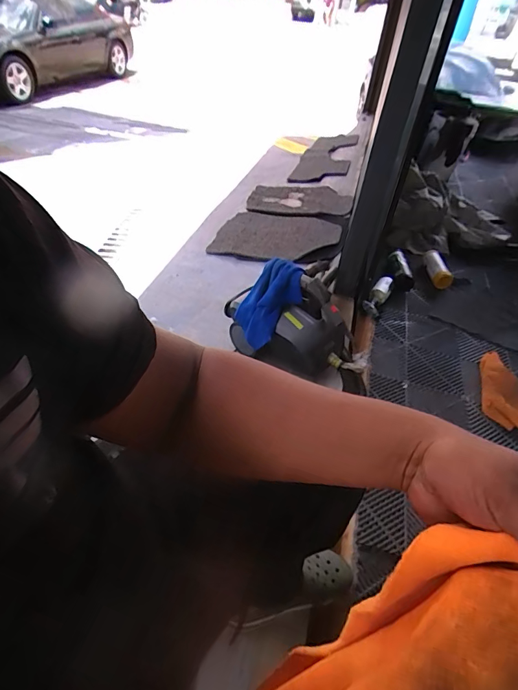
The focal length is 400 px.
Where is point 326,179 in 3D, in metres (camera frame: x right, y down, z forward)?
(0.400, -0.987, 2.399)

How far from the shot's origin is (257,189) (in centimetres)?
251.0

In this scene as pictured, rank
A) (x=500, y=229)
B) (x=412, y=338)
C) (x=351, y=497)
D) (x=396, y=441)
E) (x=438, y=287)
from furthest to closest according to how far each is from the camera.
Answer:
(x=500, y=229) > (x=438, y=287) > (x=412, y=338) > (x=351, y=497) > (x=396, y=441)

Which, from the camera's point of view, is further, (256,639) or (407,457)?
(256,639)

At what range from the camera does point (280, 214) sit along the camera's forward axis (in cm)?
216.3

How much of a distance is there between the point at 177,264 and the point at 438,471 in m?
1.766

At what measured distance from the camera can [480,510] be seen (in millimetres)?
250

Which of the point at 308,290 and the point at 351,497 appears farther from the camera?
the point at 308,290

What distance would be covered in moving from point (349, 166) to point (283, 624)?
2512mm

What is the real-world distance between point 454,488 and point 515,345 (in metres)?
1.603

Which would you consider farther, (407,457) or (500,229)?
(500,229)

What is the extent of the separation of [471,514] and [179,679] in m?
0.306

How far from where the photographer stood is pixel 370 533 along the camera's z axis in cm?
101.0

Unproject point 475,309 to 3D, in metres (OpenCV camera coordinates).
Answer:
(0.919, -0.150, 1.706)

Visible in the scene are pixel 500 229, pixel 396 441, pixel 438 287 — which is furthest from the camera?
pixel 500 229

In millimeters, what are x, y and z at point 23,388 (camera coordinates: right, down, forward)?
(-121, 22, 207)

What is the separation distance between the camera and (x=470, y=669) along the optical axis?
21.5cm

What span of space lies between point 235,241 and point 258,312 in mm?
820

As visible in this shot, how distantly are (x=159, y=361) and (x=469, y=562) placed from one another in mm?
270

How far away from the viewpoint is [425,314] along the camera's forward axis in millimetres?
1687

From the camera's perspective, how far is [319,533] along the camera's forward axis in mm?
639

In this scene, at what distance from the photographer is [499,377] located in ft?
4.653

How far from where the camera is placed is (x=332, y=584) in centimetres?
88.3
